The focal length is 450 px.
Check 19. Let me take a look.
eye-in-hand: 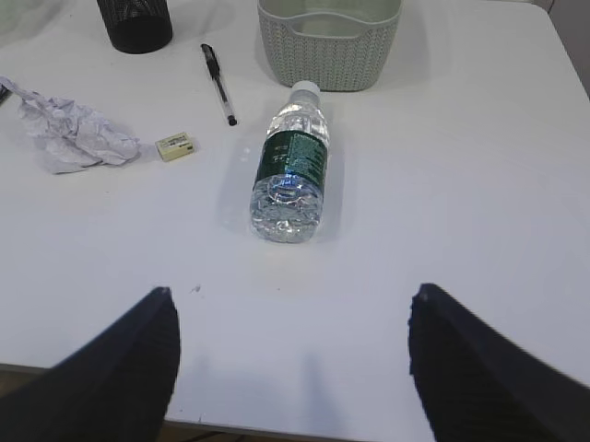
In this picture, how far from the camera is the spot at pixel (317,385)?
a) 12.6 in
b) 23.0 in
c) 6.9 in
a
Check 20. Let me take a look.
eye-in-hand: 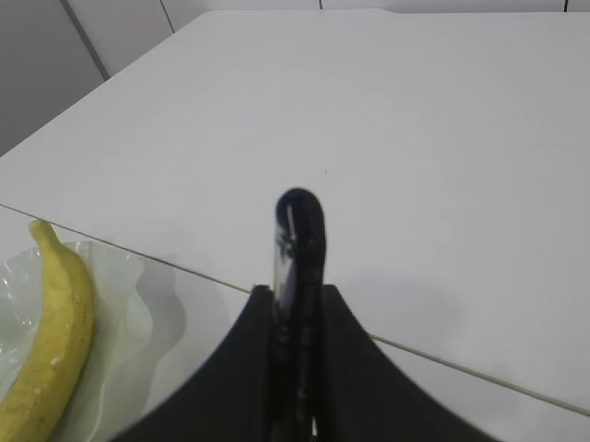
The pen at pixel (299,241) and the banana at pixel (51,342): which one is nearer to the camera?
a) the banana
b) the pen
b
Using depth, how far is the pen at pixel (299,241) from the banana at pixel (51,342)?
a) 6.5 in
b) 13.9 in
b
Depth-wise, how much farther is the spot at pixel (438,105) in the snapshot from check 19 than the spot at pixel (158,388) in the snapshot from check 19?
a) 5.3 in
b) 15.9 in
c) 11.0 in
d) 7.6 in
b
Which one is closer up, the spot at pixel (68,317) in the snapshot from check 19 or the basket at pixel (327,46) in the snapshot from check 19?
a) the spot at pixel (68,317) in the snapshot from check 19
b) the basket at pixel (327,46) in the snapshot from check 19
a
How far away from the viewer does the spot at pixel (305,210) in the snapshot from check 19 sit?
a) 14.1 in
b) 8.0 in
a
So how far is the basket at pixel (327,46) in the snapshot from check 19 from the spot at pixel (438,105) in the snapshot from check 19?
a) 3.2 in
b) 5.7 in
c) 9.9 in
b
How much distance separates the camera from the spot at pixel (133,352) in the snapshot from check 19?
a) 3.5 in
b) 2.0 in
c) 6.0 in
a
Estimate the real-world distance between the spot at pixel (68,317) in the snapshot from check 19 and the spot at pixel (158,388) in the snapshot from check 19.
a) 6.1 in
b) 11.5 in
b
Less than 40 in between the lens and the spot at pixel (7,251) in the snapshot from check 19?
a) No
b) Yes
b
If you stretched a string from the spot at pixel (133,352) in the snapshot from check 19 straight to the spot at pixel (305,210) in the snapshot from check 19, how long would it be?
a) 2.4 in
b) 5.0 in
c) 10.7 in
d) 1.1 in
c
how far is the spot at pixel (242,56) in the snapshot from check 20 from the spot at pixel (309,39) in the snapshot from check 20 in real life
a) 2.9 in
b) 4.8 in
b
